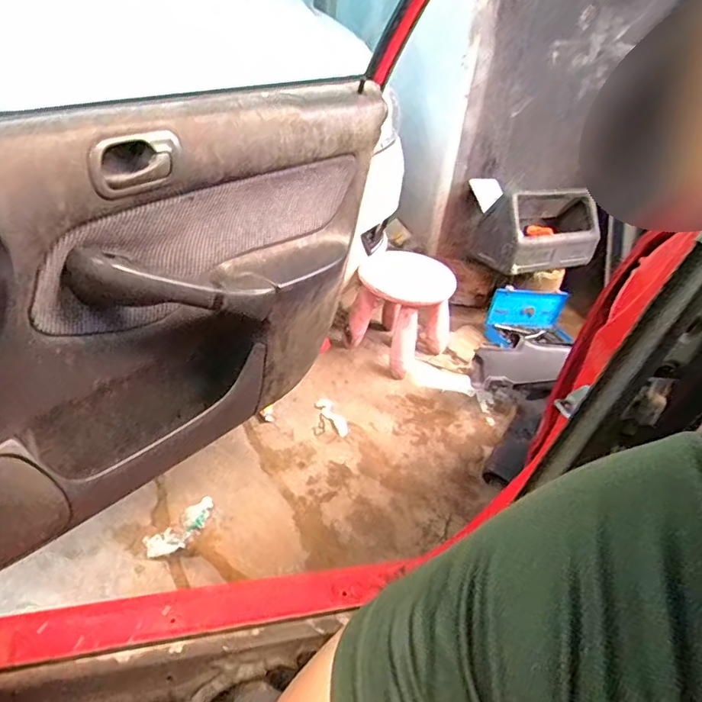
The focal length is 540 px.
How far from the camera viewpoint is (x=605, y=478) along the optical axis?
0.702 ft

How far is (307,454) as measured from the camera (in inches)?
53.97

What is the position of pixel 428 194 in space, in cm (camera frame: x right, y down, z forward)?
(29.1, -58.9, 203.0)

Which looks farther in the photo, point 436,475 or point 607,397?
point 436,475

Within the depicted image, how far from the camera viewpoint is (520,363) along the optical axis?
1524 millimetres

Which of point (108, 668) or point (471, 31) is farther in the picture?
point (471, 31)

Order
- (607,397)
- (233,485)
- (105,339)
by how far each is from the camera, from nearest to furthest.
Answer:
(607,397), (105,339), (233,485)

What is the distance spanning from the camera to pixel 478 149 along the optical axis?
6.521ft

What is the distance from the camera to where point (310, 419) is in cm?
146.9

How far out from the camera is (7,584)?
992 millimetres

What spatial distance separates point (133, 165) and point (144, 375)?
1.028ft

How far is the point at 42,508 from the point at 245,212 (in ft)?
1.606

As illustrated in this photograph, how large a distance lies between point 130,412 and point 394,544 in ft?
2.128

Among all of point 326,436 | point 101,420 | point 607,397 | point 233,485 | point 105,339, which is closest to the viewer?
point 607,397

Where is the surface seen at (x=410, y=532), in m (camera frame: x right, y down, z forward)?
(0.135, 0.408, 1.216)

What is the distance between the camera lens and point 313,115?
850mm

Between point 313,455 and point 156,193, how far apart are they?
0.845 m

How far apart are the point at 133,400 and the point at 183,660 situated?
0.367m

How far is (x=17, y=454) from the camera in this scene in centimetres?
66.3

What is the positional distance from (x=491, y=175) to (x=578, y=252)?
43.9 centimetres

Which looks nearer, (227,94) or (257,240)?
(227,94)

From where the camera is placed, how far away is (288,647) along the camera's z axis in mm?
707

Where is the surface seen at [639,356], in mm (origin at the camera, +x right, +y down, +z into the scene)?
(327, 6, 612)
